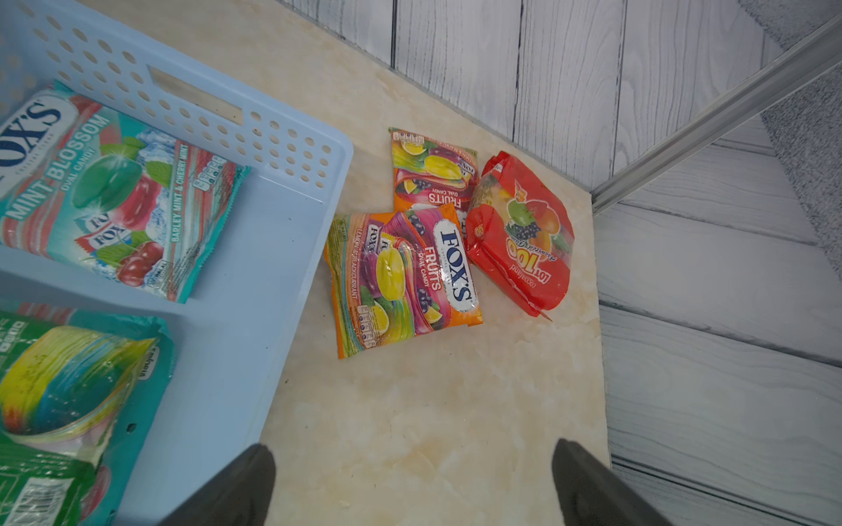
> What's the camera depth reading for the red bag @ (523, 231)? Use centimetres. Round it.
34
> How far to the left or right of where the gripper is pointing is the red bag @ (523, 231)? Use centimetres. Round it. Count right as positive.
+12
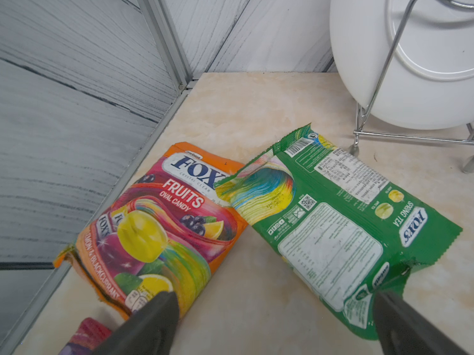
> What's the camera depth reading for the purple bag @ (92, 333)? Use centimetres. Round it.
15
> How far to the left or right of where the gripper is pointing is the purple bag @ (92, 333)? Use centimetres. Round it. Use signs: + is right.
-13
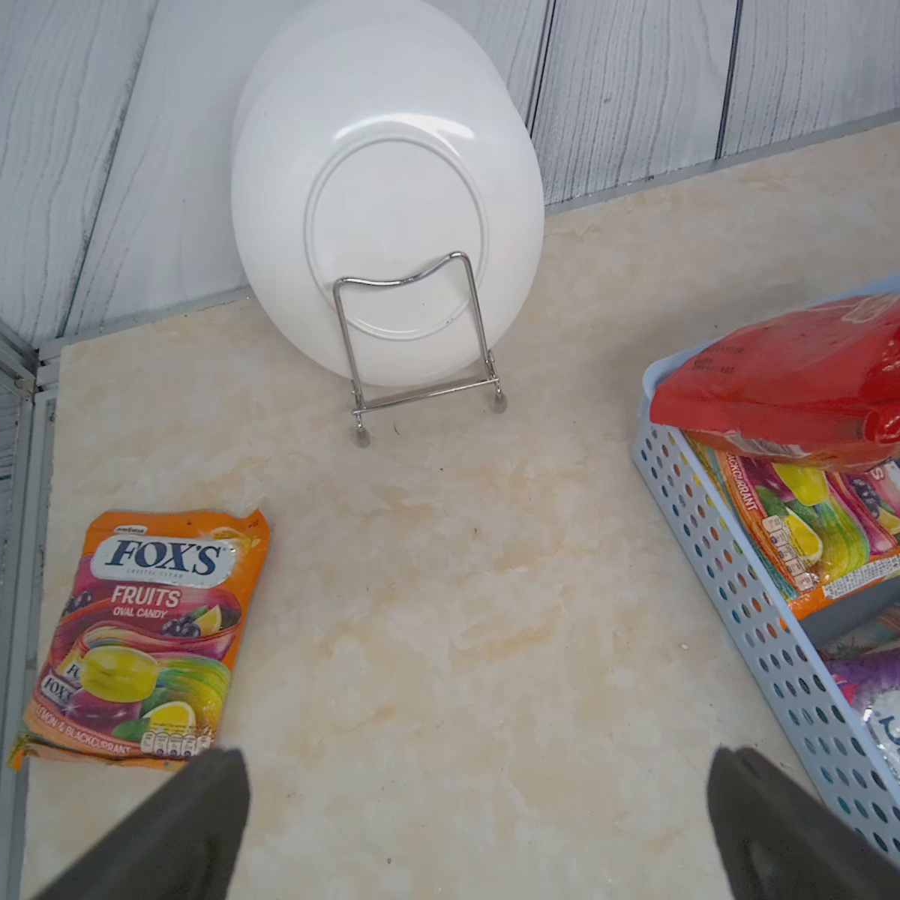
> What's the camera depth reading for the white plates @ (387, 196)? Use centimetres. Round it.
29
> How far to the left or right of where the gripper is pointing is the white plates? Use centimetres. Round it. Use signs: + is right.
-4
